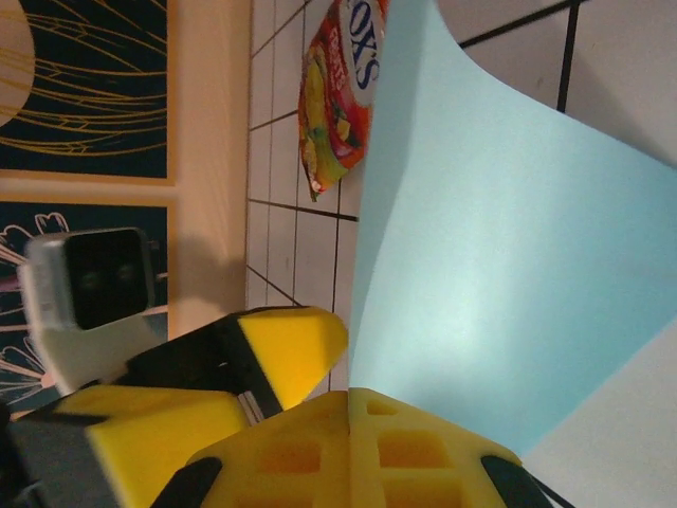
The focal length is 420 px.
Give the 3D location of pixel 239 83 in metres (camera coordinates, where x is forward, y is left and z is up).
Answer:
(0.650, 0.154, 0.274)

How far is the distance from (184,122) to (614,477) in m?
0.650

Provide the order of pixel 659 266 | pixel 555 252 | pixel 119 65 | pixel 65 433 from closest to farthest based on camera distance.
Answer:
pixel 65 433 < pixel 659 266 < pixel 555 252 < pixel 119 65

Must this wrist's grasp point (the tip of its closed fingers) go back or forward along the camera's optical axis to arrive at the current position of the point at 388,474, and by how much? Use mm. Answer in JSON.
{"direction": "back", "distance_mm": 34}

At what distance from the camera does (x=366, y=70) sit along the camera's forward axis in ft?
0.824

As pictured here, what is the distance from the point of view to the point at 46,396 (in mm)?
609

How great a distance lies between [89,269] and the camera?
0.178m

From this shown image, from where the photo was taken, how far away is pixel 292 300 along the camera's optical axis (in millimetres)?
462

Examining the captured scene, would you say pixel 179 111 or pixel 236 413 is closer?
pixel 236 413

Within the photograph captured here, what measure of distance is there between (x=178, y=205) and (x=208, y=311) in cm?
18.0

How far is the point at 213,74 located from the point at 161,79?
0.076 metres

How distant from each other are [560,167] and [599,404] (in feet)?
0.299

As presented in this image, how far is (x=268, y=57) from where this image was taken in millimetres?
520

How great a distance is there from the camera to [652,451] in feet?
0.463

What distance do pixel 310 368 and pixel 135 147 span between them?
53.7cm

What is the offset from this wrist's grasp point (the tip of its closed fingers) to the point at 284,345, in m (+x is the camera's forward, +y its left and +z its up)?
(0.120, 0.030, -0.010)

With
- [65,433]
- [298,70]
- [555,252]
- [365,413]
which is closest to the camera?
[365,413]

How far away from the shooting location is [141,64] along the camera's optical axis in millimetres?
595

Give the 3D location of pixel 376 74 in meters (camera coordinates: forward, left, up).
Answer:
(0.244, -0.022, 0.108)

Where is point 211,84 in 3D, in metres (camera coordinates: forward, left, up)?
(0.636, 0.195, 0.267)

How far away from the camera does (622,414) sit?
0.149 meters

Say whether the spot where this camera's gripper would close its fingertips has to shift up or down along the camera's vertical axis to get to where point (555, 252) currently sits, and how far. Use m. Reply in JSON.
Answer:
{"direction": "up", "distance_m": 0.037}

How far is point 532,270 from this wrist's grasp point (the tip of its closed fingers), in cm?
11.0

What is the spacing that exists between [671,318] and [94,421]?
0.180 m

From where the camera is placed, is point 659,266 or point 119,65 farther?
point 119,65

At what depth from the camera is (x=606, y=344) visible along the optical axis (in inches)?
6.07

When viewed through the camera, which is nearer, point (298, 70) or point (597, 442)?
point (597, 442)
